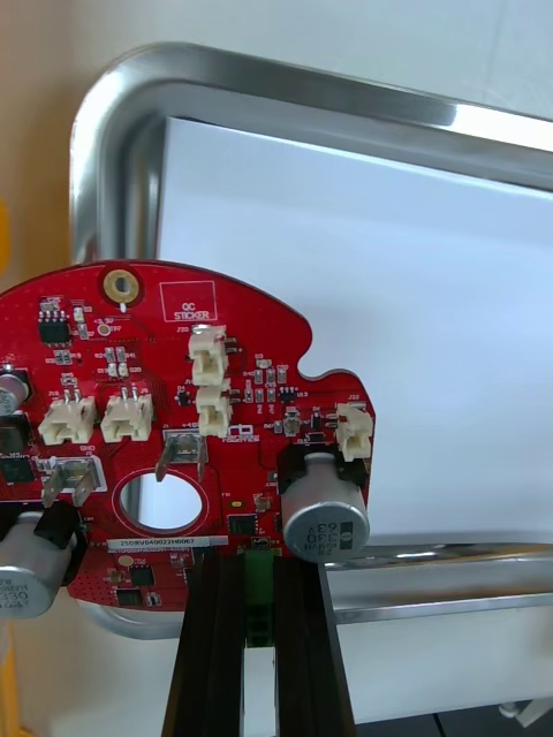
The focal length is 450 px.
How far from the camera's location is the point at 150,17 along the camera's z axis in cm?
16.7

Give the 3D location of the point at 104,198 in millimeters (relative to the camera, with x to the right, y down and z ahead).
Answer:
(-58, -57, 163)

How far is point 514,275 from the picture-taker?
228 millimetres

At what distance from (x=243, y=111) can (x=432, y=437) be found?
7.46 inches

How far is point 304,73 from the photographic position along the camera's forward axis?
0.156 metres

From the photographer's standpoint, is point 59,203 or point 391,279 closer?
point 59,203

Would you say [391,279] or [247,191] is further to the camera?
[391,279]

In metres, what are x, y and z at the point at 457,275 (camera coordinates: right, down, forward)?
(0.095, -0.040, 0.222)

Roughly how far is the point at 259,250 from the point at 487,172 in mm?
113

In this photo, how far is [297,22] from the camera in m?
0.176

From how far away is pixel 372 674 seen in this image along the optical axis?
315 millimetres

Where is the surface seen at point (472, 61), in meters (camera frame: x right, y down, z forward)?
(0.089, -0.127, 0.192)

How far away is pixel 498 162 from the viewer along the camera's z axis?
7.96 inches

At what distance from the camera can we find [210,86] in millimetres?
152

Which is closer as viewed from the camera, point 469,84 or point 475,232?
point 469,84

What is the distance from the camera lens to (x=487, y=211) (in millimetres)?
214

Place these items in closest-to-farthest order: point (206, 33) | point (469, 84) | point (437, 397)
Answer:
point (206, 33) → point (469, 84) → point (437, 397)

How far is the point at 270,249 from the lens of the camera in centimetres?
20.1

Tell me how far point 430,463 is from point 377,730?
0.766ft

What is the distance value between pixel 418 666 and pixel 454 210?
12.33 inches

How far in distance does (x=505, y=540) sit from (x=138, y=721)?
10.36 inches

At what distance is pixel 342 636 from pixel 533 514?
0.147 meters

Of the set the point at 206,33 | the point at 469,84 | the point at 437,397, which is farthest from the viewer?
the point at 437,397
